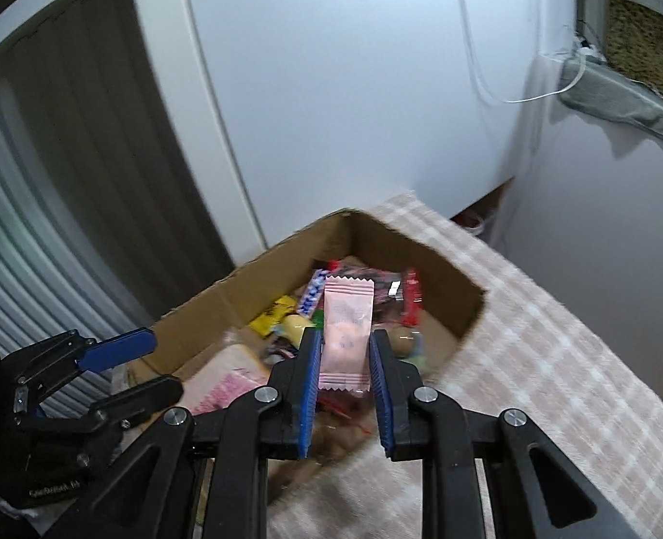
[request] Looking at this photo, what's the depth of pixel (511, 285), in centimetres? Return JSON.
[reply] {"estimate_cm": 26.4}
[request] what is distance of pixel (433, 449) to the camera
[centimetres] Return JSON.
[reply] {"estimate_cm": 5.8}
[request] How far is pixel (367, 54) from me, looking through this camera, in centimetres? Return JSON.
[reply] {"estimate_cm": 24.9}
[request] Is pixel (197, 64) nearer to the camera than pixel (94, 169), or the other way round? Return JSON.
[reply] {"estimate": "pixel (197, 64)"}
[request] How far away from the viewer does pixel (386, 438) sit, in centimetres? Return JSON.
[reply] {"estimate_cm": 6.7}
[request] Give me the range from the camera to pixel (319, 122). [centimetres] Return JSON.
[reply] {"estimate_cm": 27.5}
